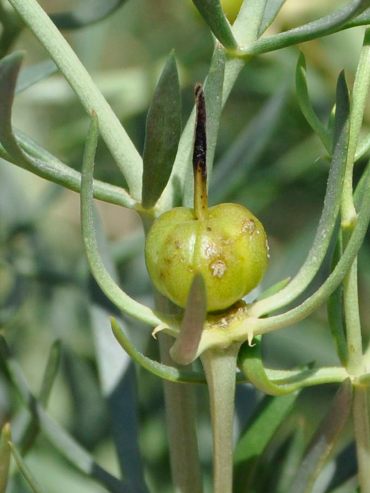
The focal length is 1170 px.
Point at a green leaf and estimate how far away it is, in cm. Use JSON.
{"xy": [326, 211], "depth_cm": 8.9}
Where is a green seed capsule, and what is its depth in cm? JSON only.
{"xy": [206, 242], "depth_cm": 8.6}
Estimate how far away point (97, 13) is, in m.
0.124
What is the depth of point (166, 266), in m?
0.087
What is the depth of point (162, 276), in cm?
8.8
